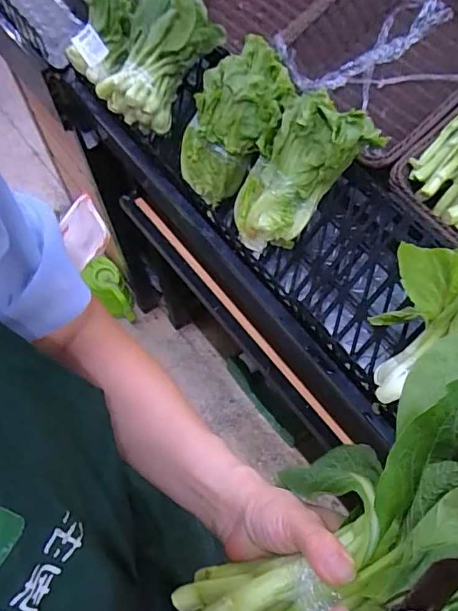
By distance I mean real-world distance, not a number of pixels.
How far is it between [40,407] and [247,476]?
138 mm

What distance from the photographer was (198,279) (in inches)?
42.36

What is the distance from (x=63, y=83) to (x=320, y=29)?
1.637 feet

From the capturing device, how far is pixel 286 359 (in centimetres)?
91.5

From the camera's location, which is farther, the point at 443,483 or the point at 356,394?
the point at 356,394

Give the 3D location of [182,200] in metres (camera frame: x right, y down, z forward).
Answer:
(-0.067, -0.155, 0.862)

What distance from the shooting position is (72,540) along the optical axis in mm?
232

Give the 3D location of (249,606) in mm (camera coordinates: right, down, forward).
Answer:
(11, 166, 236)

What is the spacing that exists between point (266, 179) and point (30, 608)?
1.922 feet

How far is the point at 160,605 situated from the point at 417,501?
10.21 inches

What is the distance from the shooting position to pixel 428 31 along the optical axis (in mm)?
866

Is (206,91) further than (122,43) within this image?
No

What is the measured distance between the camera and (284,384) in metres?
0.88

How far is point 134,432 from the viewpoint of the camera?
13.60 inches

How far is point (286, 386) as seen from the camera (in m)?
0.88

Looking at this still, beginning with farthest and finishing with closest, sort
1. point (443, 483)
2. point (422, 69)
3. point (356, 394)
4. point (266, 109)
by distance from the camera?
point (422, 69), point (266, 109), point (356, 394), point (443, 483)

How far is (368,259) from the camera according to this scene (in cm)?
67.5

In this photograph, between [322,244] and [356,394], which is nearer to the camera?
[356,394]

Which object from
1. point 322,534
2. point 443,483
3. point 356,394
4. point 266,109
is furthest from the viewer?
point 266,109

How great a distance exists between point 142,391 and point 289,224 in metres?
0.41

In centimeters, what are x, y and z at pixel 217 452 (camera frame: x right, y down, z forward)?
(-0.7, 10.5, 32.6)

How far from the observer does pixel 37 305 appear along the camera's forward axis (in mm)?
292

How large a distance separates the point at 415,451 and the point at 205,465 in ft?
0.48
